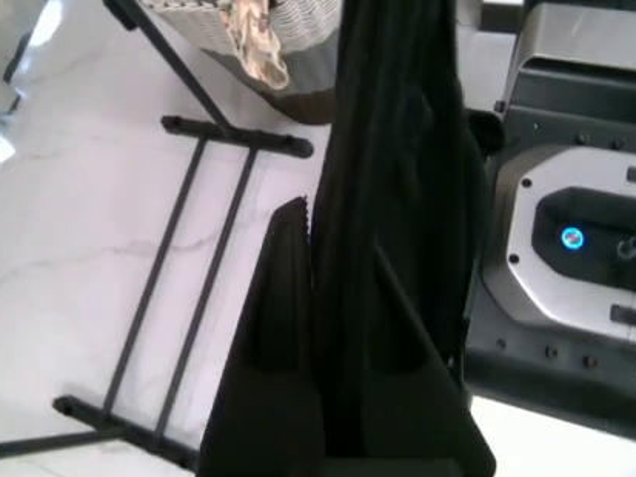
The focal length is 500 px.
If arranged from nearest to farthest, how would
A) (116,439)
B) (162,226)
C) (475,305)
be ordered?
(475,305), (116,439), (162,226)

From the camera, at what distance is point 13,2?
1333 mm

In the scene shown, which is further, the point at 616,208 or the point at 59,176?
the point at 59,176

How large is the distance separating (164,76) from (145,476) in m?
0.997

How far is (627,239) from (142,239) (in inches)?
40.92

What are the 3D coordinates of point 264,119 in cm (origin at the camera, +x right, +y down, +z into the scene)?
(-13.4, -29.4, 122.8)

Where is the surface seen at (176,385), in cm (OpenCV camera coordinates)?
(-30.7, 31.9, 106.7)

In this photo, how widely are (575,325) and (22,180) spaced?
1.389 metres

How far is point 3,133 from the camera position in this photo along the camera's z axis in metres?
1.358

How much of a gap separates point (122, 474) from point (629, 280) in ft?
3.358

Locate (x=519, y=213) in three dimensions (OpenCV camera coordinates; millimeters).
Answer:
(152, -19, 395)

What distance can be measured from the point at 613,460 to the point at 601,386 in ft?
0.180

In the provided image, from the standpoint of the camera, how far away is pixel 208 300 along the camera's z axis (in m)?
1.117

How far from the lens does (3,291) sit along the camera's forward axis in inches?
48.12

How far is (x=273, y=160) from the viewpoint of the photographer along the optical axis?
1192mm

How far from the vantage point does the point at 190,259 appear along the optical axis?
3.799ft

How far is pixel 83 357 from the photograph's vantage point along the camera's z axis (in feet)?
3.720

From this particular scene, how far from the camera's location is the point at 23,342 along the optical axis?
117.1 cm

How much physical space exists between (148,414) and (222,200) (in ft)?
1.669

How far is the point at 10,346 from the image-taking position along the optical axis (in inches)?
46.23

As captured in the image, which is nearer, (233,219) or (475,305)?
(475,305)

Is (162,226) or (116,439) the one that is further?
(162,226)

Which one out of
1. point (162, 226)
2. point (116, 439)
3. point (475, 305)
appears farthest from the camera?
point (162, 226)
